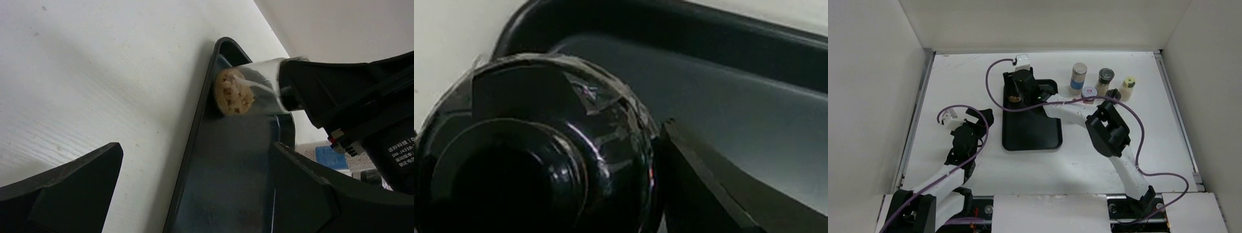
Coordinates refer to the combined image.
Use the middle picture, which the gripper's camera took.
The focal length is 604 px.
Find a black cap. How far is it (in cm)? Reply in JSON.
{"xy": [536, 197], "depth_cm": 11.5}
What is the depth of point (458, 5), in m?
0.286
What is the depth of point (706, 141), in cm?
25.0
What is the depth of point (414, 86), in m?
0.276
